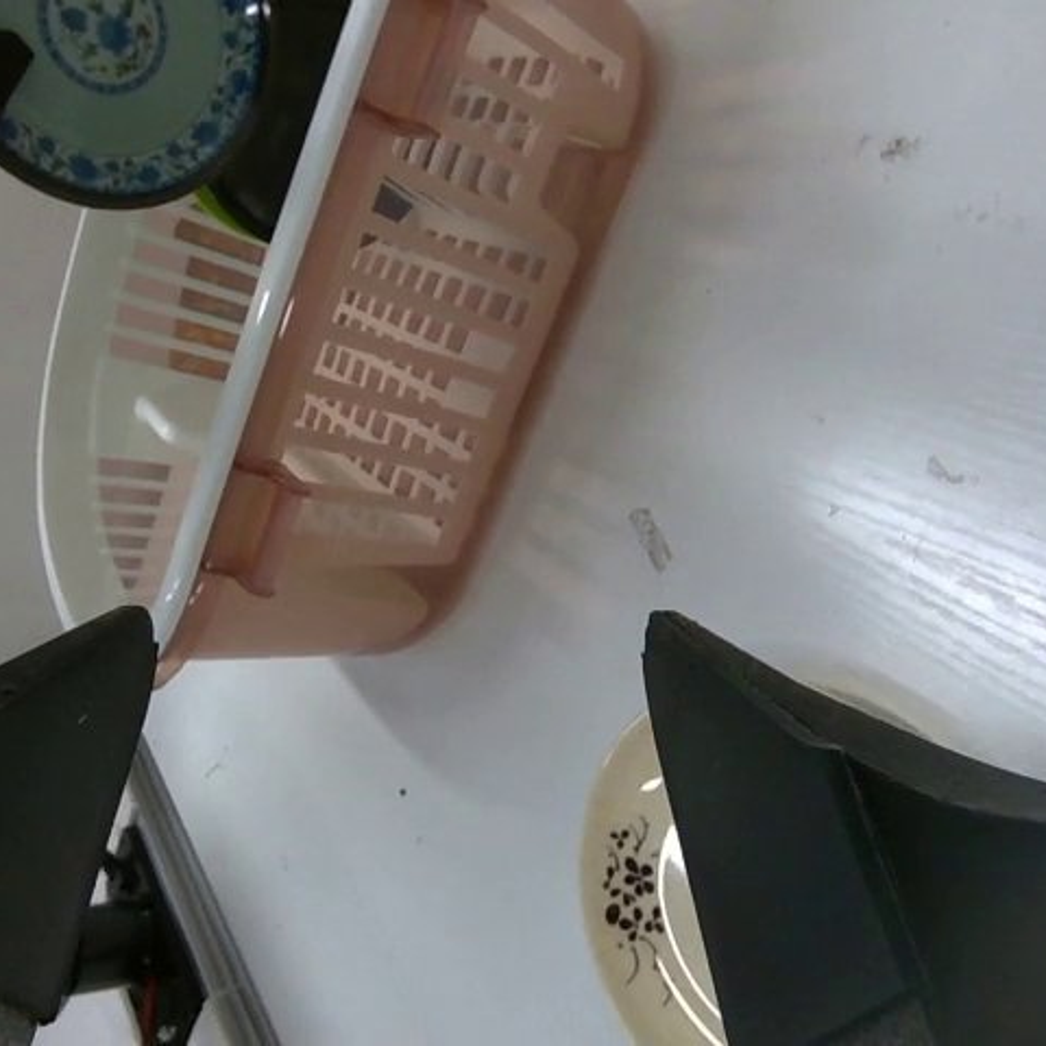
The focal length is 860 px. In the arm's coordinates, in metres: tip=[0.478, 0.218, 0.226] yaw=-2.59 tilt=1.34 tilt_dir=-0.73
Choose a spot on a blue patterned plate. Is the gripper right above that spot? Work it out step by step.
Blue patterned plate: at (131, 107)
Spot straight below the gripper: (908, 709)
Error right in the picture: about -0.199 m
Error up in the picture: about 0.267 m
Picture right, in the arm's axes = (cos(yaw), sin(yaw)) = (cos(-2.59), sin(-2.59)) = (-0.852, -0.524)
Picture up, in the arm's axes = (-sin(yaw), cos(yaw)) = (0.524, -0.852)
Move = error right * picture right + error up * picture up = -0.199 * (-0.852, -0.524) + 0.267 * (0.524, -0.852) = (0.309, -0.123) m
Target = tip + move = (0.478, 0.218) + (0.309, -0.123) = (0.787, 0.095) m
Distance to move = sqrt(0.309^2 + (-0.123)^2) = 0.333 m
Lined up (within 0.02 m)? 0.333 >= 0.02, so no
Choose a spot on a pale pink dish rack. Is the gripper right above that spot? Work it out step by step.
Pale pink dish rack: at (500, 118)
Spot straight below the gripper: (908, 709)
Error right in the picture: about -0.070 m
Error up in the picture: about 0.226 m
Picture right, in the arm's axes = (cos(yaw), sin(yaw)) = (cos(-2.59), sin(-2.59)) = (-0.852, -0.524)
Picture up, in the arm's axes = (-sin(yaw), cos(yaw)) = (0.524, -0.852)
Move = error right * picture right + error up * picture up = -0.070 * (-0.852, -0.524) + 0.226 * (0.524, -0.852) = (0.178, -0.156) m
Target = tip + move = (0.478, 0.218) + (0.178, -0.156) = (0.656, 0.062) m
Distance to move = sqrt(0.178^2 + (-0.156)^2) = 0.237 m
Lined up (within 0.02 m)? 0.237 >= 0.02, so no
